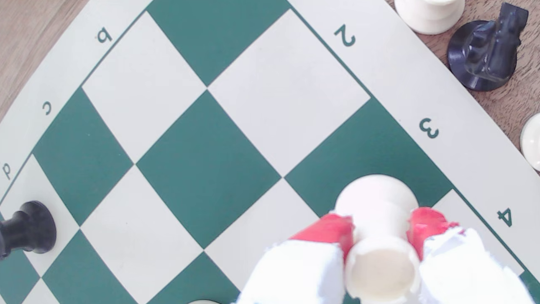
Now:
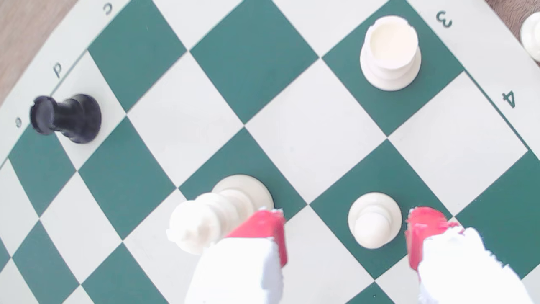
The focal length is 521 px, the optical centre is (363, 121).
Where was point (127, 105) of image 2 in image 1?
[79, 218]
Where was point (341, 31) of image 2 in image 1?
[305, 147]
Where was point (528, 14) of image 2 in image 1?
[532, 113]
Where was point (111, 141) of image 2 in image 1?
[69, 254]
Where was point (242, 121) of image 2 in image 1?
[201, 246]
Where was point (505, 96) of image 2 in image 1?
[500, 214]
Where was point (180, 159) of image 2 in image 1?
[141, 278]
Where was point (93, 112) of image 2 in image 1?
[45, 222]
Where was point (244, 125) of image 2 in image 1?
[203, 249]
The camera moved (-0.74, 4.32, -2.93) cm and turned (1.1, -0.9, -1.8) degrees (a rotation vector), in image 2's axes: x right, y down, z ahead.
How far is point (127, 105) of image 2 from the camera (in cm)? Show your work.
Same point in image 1: (79, 218)
Lens distortion: too large to triangulate
Depth by eye ≈ 19.2 cm
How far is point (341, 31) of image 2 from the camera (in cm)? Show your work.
Same point in image 1: (305, 147)
Lens distortion: small
With the camera's turn undone = (305, 147) rotated by (-1.1, 0.9, 1.8) degrees = (312, 155)
Parallax in y = 155 − 31 = 124 px
Pixels from centre = 155 − 121 = 34 px
Depth = (focal length × move down − pixels from centre × move ahead) ÷ parallax = (521 × 4.32 − 34 × (-2.93)) ÷ 124 = (2250.72 − (-99.62)) ÷ 124 = 2350.34 ÷ 124 = 19.0 cm
